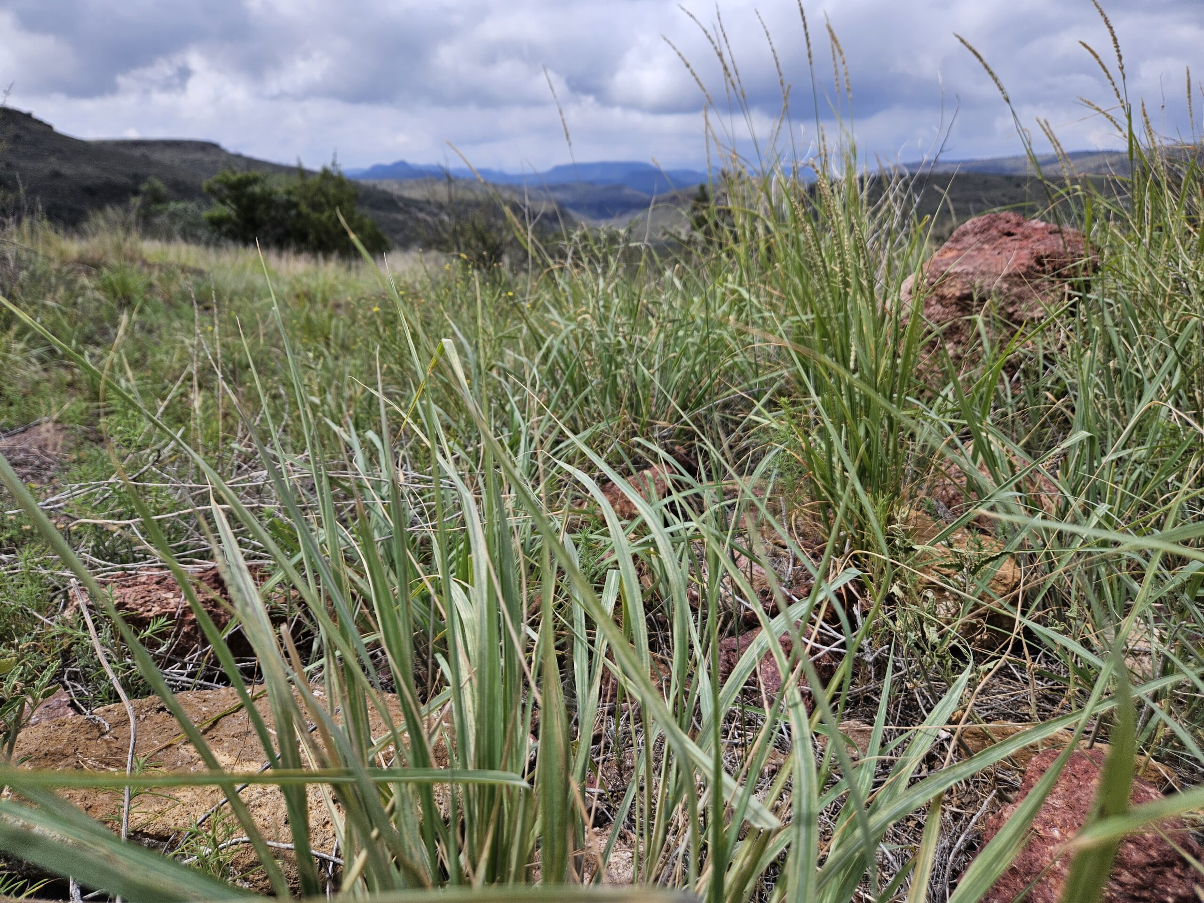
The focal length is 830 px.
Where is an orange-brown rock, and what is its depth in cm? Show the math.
Position in the image: (183, 756)
Endpoints: (17, 742), (443, 764)
Size in the image = sqrt((443 - 17)^2 + (764 - 742)^2) = 427 px
Real size: about 30.5 cm
Depth = focal length * real size / size in the image = 830 * 30.5 / 427 = 59.3 cm
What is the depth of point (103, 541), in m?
0.897
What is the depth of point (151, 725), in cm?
63.5
